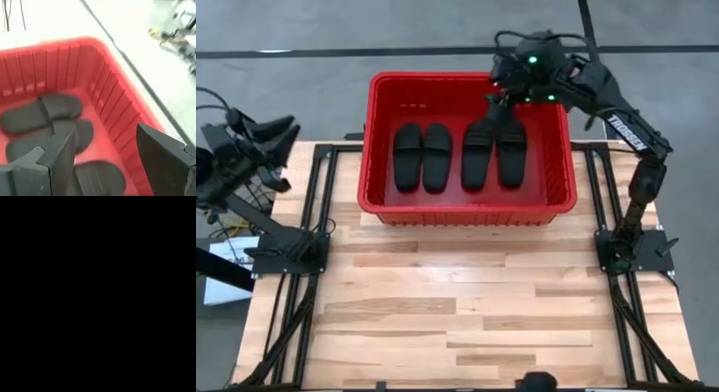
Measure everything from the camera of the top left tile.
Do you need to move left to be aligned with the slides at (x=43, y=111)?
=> yes
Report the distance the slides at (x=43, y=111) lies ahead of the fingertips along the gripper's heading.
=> 14.5 inches
